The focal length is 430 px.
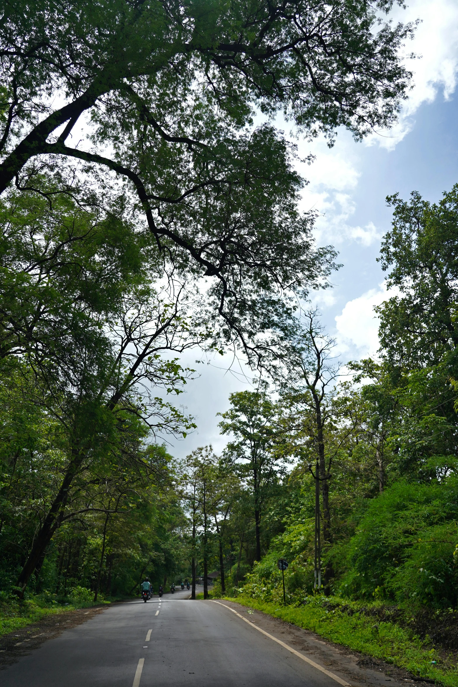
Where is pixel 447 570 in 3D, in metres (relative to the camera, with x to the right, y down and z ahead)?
(4.40, 4.57, 8.76)

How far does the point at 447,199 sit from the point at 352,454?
12333 millimetres

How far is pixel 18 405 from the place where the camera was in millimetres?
11438

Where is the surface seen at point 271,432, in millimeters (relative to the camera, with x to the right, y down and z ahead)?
(1816, 3786, 18484)

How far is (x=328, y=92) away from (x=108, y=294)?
5.32m

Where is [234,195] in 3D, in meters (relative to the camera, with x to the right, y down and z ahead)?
(0.09, -2.53, 7.43)

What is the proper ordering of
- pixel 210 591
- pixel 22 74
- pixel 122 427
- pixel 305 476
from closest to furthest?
pixel 22 74, pixel 122 427, pixel 305 476, pixel 210 591

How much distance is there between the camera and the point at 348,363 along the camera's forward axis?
20.9 metres

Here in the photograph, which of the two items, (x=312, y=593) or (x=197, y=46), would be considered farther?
(x=312, y=593)

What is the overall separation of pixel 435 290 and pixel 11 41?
18.1 metres

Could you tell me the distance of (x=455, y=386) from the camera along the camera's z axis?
907 centimetres

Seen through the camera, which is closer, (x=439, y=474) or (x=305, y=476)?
(x=439, y=474)

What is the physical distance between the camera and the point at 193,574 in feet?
151

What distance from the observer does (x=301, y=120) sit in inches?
317

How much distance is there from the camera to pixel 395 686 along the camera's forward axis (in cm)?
598

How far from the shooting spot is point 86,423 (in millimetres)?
6523

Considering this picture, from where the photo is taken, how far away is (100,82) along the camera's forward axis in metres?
5.89

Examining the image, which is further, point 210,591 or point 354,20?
point 210,591

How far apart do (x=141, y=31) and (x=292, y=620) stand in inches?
580

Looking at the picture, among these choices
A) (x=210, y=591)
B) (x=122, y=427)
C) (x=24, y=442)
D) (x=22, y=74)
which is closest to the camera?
(x=22, y=74)

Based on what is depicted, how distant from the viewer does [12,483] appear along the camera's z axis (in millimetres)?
15461

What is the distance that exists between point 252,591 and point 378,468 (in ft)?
32.5

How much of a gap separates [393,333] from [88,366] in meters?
17.5
